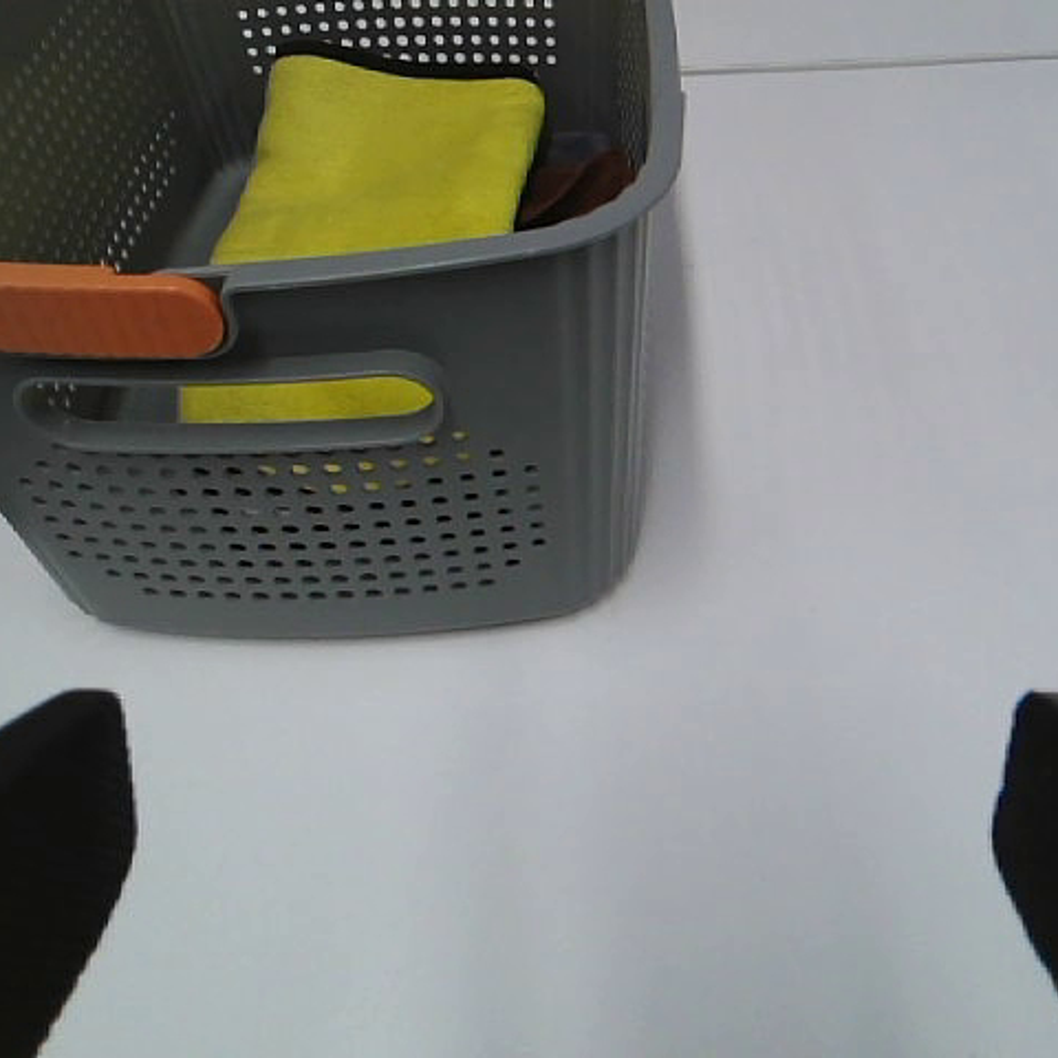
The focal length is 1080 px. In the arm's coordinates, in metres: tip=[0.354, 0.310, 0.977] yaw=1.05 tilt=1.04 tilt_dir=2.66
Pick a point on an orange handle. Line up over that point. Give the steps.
Orange handle: at (45, 305)
Where the gripper would land: below the picture
Error right in the picture ≈ -0.125 m
Error up in the picture ≈ 0.142 m
Picture right, in the arm's axes = (cos(yaw), sin(yaw)) = (cos(1.05), sin(1.05)) = (0.498, 0.867)
Picture up, in the arm's axes = (-sin(yaw), cos(yaw)) = (-0.867, 0.498)
Move = error right · picture right + error up · picture up = -0.125 · (0.498, 0.867) + 0.142 · (-0.867, 0.498) = (-0.185, -0.038) m
Goal = tip + move = (0.354, 0.310) + (-0.185, -0.038) = (0.169, 0.272) m
Distance to move = √((-0.185)² + (-0.038)²) = 0.189 m
Lined up already (within 0.02 m)? 0.189 ≥ 0.02, so no
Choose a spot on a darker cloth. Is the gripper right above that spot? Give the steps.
Darker cloth: at (580, 175)
Where the gripper would land: below the picture
Error right in the picture ≈ -0.003 m
Error up in the picture ≈ 0.390 m
Picture right, in the arm's axes = (cos(yaw), sin(yaw)) = (cos(1.05), sin(1.05)) = (0.498, 0.867)
Picture up, in the arm's axes = (-sin(yaw), cos(yaw)) = (-0.867, 0.498)
Move = error right · picture right + error up · picture up = -0.003 · (0.498, 0.867) + 0.390 · (-0.867, 0.498) = (-0.340, 0.192) m
Goal = tip + move = (0.354, 0.310) + (-0.340, 0.192) = (0.014, 0.502) m
Distance to move = √((-0.340)² + 0.192²) = 0.390 m
Lined up (within 0.02 m)? 0.390 ≥ 0.02, so no
